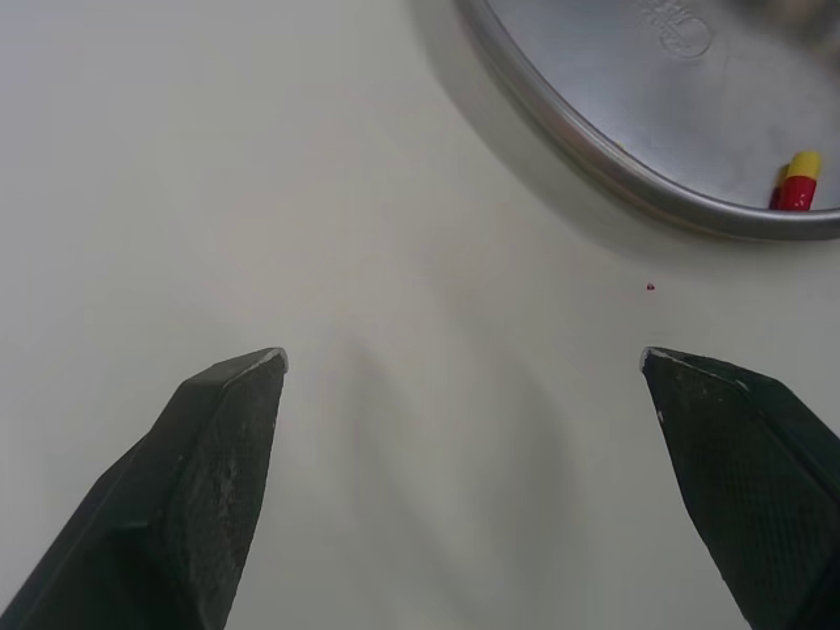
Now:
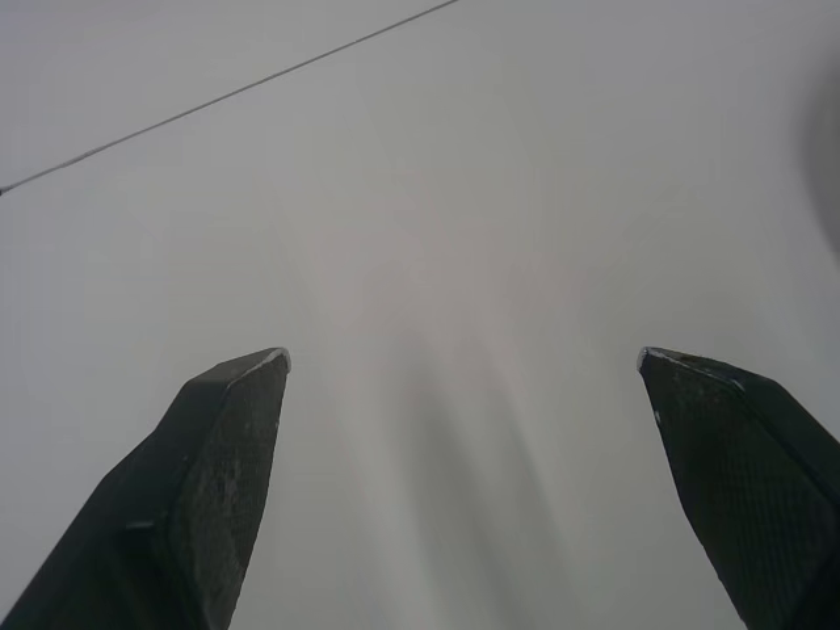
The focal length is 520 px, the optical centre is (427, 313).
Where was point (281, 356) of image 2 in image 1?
on the gripper
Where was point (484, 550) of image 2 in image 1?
hidden
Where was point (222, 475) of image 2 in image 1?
on the gripper
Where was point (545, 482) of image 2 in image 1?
hidden
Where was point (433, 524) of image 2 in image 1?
hidden
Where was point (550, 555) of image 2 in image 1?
hidden
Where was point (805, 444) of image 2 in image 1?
on the gripper
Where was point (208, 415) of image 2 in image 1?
on the gripper
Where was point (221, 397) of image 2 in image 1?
on the gripper
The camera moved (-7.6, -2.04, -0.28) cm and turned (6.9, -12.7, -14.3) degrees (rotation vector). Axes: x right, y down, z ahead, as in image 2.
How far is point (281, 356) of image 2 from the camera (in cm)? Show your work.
Match in image 1: it moves with the camera, so can't triangulate
Estimated depth: about 10.0 cm
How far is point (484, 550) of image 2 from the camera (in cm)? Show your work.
Match in image 1: hidden, so can't triangulate
Estimated depth: about 16.2 cm
